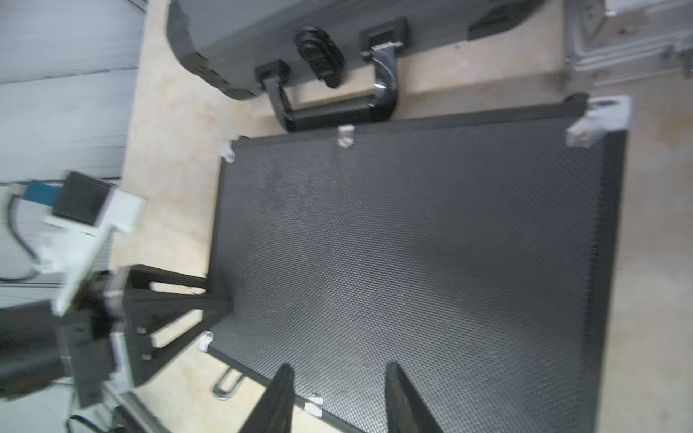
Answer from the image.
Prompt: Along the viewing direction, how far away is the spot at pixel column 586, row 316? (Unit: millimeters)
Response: 113 millimeters.

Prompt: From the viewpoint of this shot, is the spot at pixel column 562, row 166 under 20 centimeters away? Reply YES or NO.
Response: YES.

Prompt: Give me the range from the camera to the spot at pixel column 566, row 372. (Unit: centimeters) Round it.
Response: 12 centimeters.

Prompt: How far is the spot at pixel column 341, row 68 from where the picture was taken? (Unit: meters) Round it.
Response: 0.23 meters.

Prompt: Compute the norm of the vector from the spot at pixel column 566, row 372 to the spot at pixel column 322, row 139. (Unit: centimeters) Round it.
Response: 19 centimeters.

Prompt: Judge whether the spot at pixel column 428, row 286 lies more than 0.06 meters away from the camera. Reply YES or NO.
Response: YES.

